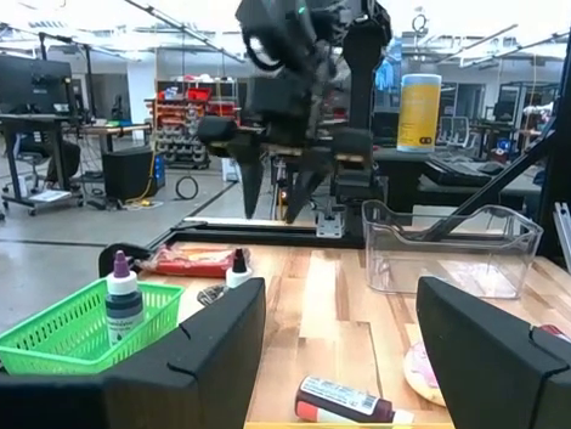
<question>Of the two ends of the x-interval covering the purple-capped bottle at (x=125, y=311) and the small food-colouring bottle at (x=327, y=402), which, right or left, is set by the small food-colouring bottle at (x=327, y=402)?</question>
<answer>right</answer>
<question>Splitting the photo down the middle, which half would be wrong to throw away if the purple-capped bottle at (x=125, y=311) is needed, left or right?</question>
<answer>left</answer>
<question>If the image is read out row by row starting from the top, is the small food-colouring bottle at (x=327, y=402) reached after the purple-capped bottle at (x=125, y=311)?</question>
<answer>yes</answer>
<question>If the camera swivels sideways, in which direction, right or left, is the purple cap at (x=119, y=263) lost before it is ever centred?</question>
<answer>right</answer>
<question>Which direction, right or left, should a viewer glance to move from the purple cap at (x=119, y=263) over to the small food-colouring bottle at (x=327, y=402) in this picture?</question>
<answer>right</answer>
<question>Suppose the photo is turned upside down. Does the small food-colouring bottle at (x=327, y=402) end up nearer the bottom than the purple cap at (x=119, y=263)?</question>
<answer>no</answer>
